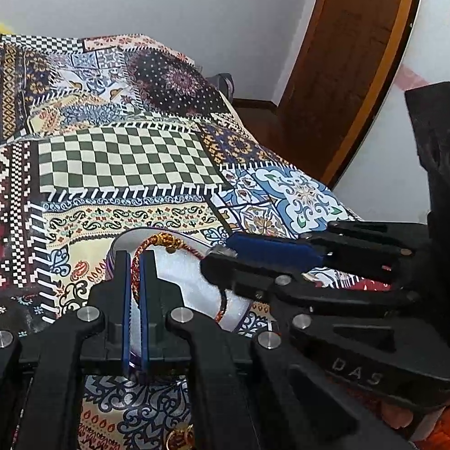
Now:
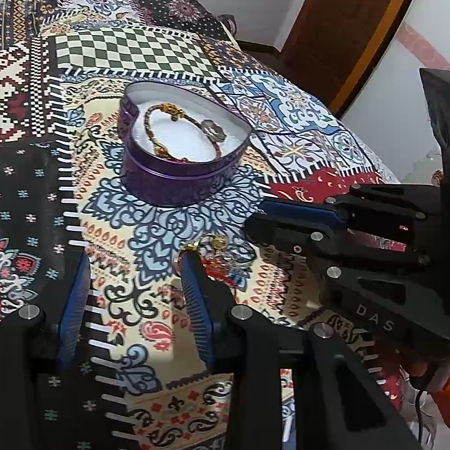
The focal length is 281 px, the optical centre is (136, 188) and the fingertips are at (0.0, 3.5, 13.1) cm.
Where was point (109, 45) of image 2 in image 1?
[98, 154]
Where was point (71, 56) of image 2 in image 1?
[54, 175]
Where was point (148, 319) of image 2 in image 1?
out of view
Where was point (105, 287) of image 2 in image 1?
out of view
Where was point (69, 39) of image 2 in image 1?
[53, 149]
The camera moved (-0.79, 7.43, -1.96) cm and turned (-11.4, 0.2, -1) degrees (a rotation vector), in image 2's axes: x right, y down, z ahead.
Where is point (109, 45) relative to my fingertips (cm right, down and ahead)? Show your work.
In image 1: (98, 154)
Lens distortion: too large to triangulate
Depth by eye ≈ 29.4 cm
Right of the camera ≈ -3.1 cm
Down from the camera ≈ -16.6 cm
From the fingertips = (right, down, depth) − fingertips = (-3.1, -16.6, 29.4) − (0.0, 3.5, 13.1) = (-3.1, -20.1, 16.3) cm
Would the fingertips close on that exact spot? no
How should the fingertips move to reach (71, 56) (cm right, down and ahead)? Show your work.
In image 1: (54, 175)
Lens distortion: too large to triangulate
Depth by eye ≈ 26.5 cm
Right of the camera ≈ -6.8 cm
Down from the camera ≈ -13.8 cm
From the fingertips = (right, down, depth) − fingertips = (-6.8, -13.8, 26.5) − (0.0, 3.5, 13.1) = (-6.8, -17.3, 13.4) cm
Would the fingertips close on that exact spot? no
